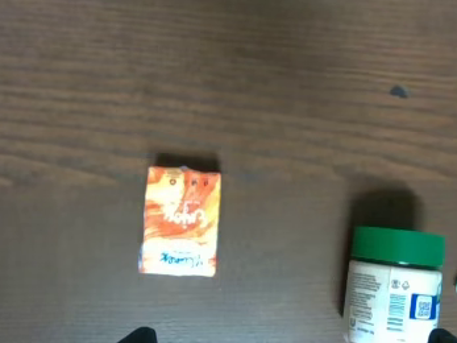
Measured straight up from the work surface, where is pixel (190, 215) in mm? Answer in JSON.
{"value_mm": 29}
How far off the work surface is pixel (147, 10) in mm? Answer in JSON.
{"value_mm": 0}
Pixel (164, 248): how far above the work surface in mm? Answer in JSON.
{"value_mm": 29}
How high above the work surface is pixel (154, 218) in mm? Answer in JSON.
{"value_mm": 28}
